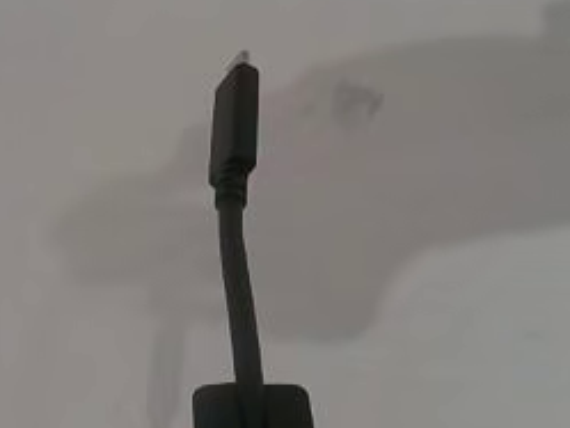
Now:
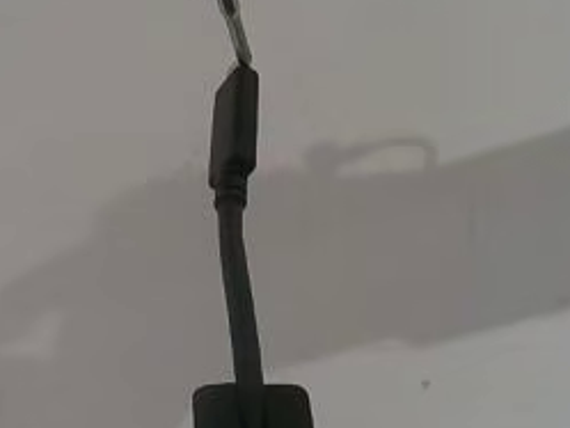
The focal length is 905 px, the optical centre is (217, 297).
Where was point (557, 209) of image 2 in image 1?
out of view
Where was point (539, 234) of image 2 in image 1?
out of view
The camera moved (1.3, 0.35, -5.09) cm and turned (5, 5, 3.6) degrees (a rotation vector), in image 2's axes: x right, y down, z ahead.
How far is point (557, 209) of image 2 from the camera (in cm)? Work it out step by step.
Same point in image 1: out of view, so can't triangulate
Depth by eye ≈ 30.4 cm
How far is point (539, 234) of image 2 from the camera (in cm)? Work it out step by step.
Same point in image 1: out of view, so can't triangulate
Depth by eye ≈ 29.9 cm
